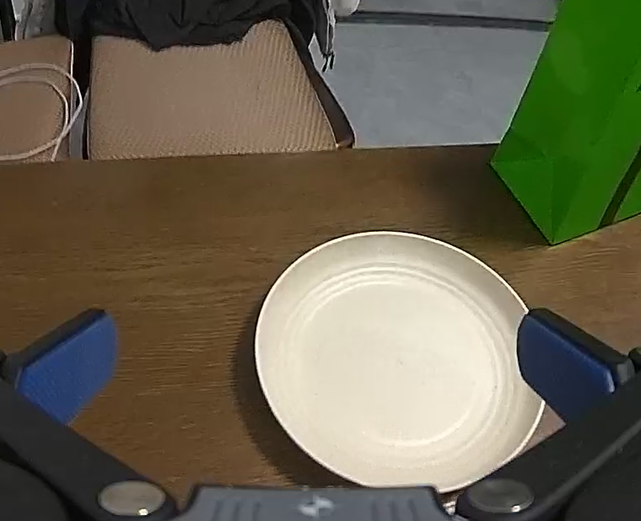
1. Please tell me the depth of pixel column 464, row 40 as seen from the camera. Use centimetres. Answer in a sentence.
Seen from the camera, pixel column 464, row 40 lies at a depth of 209.6 centimetres.
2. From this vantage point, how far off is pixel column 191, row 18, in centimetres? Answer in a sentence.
By my estimate, pixel column 191, row 18 is 101.8 centimetres from the camera.
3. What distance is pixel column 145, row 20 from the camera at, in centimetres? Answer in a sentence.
Relative to the camera, pixel column 145, row 20 sits at a depth of 99.9 centimetres.
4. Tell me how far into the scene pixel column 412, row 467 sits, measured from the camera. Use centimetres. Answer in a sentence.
Measured from the camera, pixel column 412, row 467 is 37.4 centimetres away.
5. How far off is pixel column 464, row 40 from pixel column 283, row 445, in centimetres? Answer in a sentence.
Pixel column 464, row 40 lies at a distance from pixel column 283, row 445 of about 200.1 centimetres.
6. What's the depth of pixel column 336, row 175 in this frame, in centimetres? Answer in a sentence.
The camera is separated from pixel column 336, row 175 by 53.2 centimetres.
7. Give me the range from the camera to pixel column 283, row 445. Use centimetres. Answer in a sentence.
In camera coordinates, pixel column 283, row 445 has a depth of 38.4 centimetres.
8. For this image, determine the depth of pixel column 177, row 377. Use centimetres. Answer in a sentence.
The estimated depth of pixel column 177, row 377 from the camera is 39.9 centimetres.
